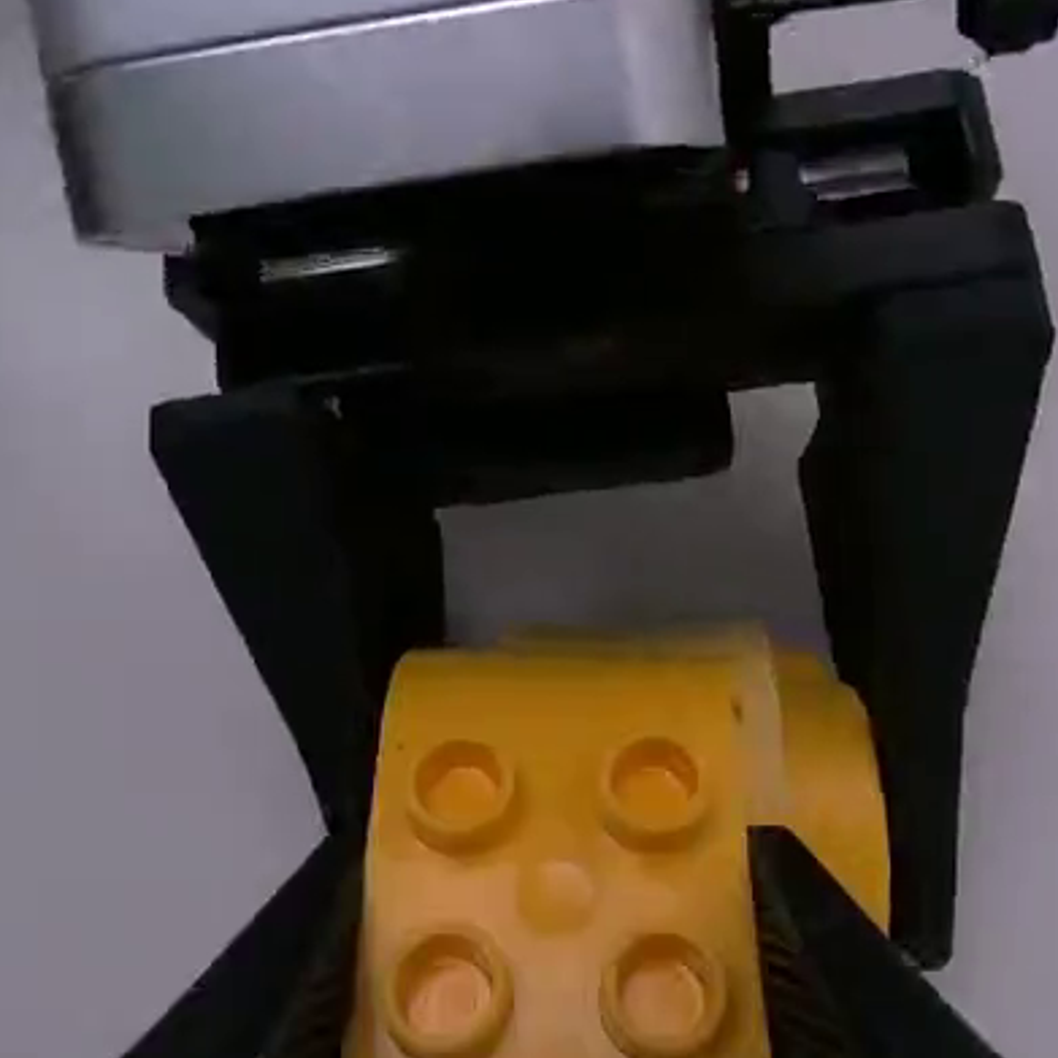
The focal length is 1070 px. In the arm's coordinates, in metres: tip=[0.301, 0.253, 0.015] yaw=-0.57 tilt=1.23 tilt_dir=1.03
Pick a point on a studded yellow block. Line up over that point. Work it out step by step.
Studded yellow block: pixel (558, 899)
Going straight down, the gripper lands at: (568, 891)
Gap right in the image ≈ 0.000 m
Gap up in the image ≈ -0.005 m
Image right, in the arm's axes = (cos(yaw), sin(yaw)) = (cos(-0.57), sin(-0.57)) = (0.842, -0.540)
Image up, in the arm's axes = (-sin(yaw), cos(yaw)) = (0.540, 0.842)
Move = gap right × image right + gap up × image up = 0.000 × (0.842, -0.540) + (-0.005) × (0.540, 0.842) = (-0.003, -0.004) m
Goal = tip + move = (0.301, 0.253) + (-0.003, -0.004) = (0.298, 0.249) m
Distance to move = √((-0.003)² + (-0.004)²) = 0.005 m
Already lined up (within 0.02 m)? 0.005 < 0.02, so yes
